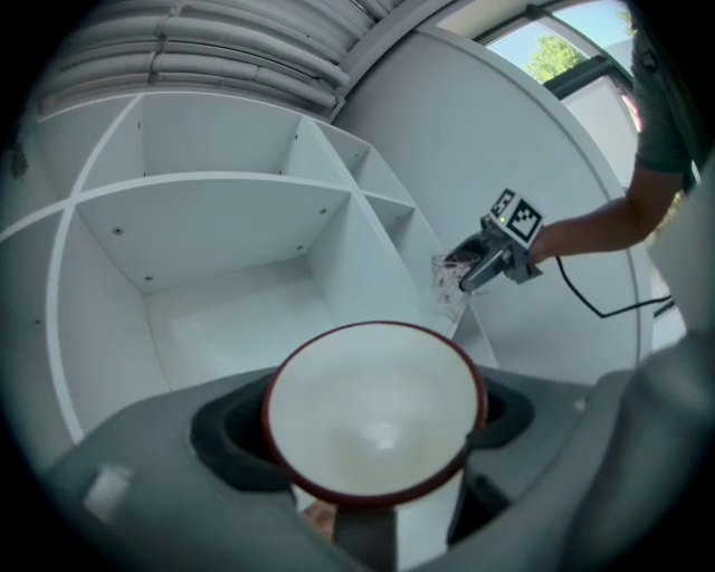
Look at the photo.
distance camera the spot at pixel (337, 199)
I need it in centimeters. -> Roughly 30.3cm from the viewpoint.
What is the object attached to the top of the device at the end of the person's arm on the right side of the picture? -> It is a cube bearing black-and-white square marker patterns.
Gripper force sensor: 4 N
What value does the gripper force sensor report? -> The gripper force sensor reports 4 N.
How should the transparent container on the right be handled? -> It should be gripped gently and kept steady, as it may be fragile.
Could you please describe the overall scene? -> The view shows a white shelving unit with mostly empty compartments beneath a ceiling lined with pale pipes. In the foreground, a gripper holds a round vessel with a pale interior and a dark reddish rim. On the right, a person's arm extends a second gripping device that holds a clear, patterned container, with windows visible behind.
